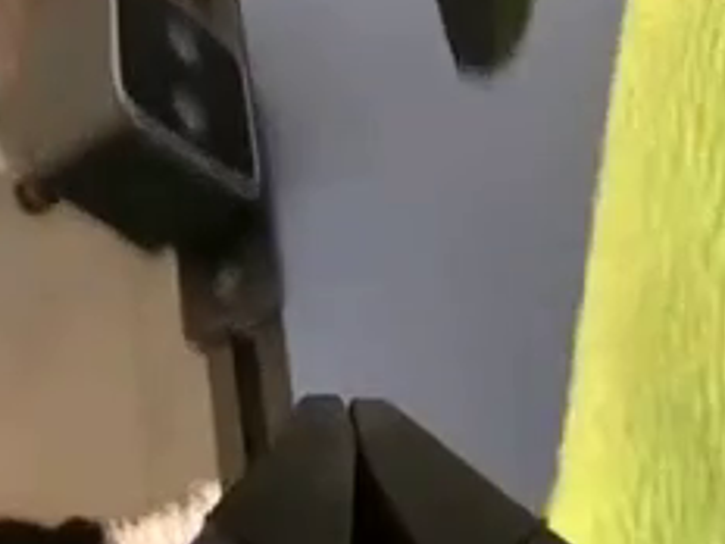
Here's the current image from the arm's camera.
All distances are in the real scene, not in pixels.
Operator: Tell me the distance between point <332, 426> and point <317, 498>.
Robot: 1.7 cm
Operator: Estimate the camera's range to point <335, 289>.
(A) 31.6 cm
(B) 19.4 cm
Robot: B
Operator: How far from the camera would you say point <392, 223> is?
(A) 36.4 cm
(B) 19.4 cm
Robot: B
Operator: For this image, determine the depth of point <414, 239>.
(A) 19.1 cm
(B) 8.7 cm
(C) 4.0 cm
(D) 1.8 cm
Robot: A
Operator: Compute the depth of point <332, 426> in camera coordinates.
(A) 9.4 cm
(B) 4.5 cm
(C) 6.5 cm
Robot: A
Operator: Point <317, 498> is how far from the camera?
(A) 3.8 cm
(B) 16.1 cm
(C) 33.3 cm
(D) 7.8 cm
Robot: D
